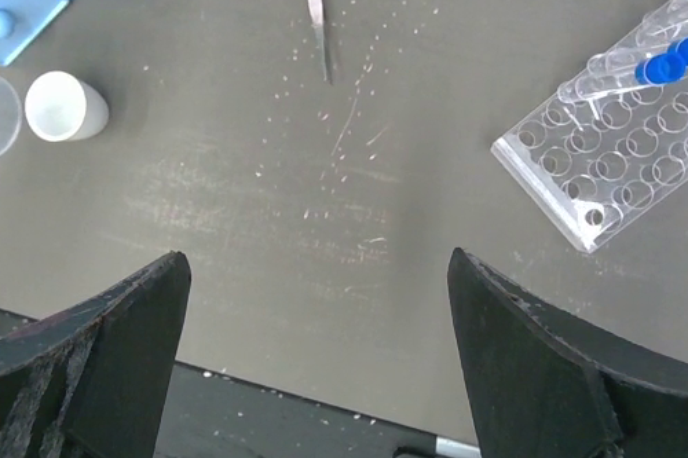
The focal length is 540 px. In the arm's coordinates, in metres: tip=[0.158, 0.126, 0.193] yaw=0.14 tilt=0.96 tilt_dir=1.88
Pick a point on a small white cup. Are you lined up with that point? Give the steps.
Small white cup: at (66, 110)
Where the gripper would land if lowered straight down: (393, 243)
Gap right in the image ≈ -0.222 m
Gap up in the image ≈ 0.089 m
Image right, in the arm's axes = (cos(yaw), sin(yaw)) = (cos(0.14), sin(0.14)) = (0.990, 0.140)
Image up, in the arm's axes = (-sin(yaw), cos(yaw)) = (-0.140, 0.990)
Move = gap right · image right + gap up · image up = -0.222 · (0.990, 0.140) + 0.089 · (-0.140, 0.990) = (-0.232, 0.057) m
Goal = tip + move = (0.158, 0.126) + (-0.232, 0.057) = (-0.074, 0.183) m
Length of the move = √((-0.232)² + 0.057²) = 0.239 m
Lined up (within 0.02 m)? 0.239 ≥ 0.02, so no
